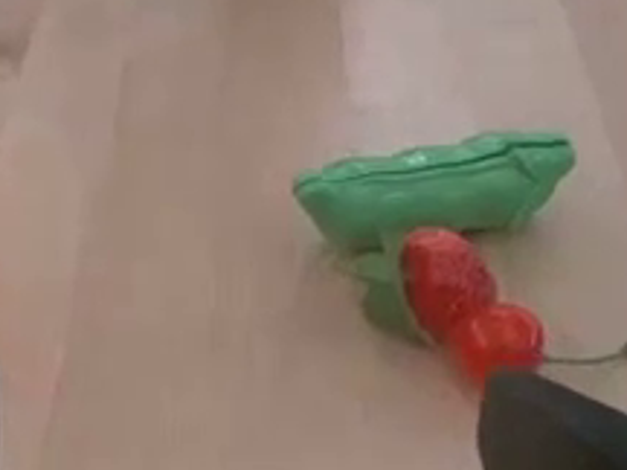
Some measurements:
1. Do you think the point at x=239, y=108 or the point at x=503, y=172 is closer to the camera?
point at x=503, y=172
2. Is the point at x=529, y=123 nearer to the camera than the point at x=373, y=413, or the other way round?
point at x=373, y=413
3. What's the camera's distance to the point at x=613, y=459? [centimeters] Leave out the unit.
8.8
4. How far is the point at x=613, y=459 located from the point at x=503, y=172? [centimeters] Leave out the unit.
24.1
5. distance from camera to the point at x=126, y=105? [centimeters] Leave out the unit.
39.9
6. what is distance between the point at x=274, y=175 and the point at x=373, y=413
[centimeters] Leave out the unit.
11.4
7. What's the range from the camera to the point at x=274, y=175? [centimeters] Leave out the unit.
36.3
